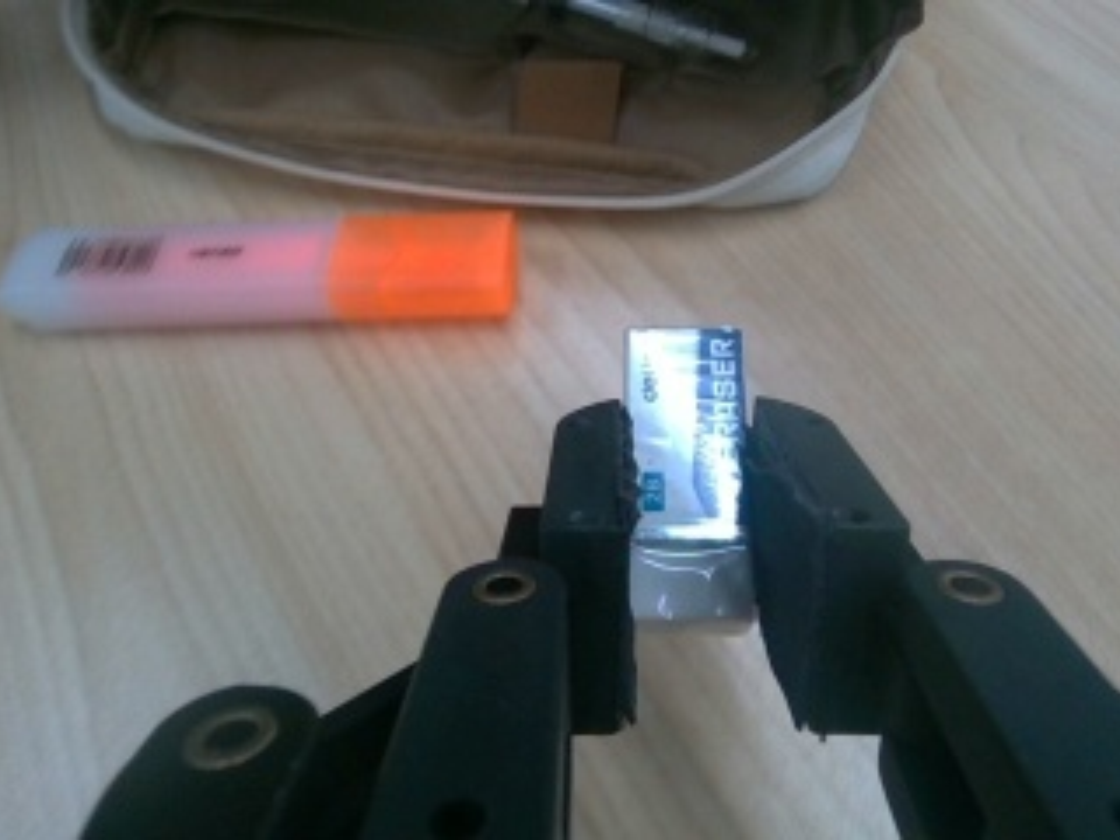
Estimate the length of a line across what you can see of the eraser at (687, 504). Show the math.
Actual size ≈ 3.5 cm
Edge pixels: (682, 332), (692, 622)
Apparent size = √((692 - 682)² + (622 - 332)²) = 290 px
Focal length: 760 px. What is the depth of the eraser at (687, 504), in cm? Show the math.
Distance = focal length · actual size / apparent size = 760 · 3.5 / 290 = 9.2 cm
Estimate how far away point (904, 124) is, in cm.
19.9
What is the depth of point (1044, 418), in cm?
15.7
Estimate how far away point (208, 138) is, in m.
0.191
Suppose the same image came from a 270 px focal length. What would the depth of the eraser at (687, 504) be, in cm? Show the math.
Distance = focal length · actual size / apparent size = 270 · 3.5 / 290 = 3.3 cm
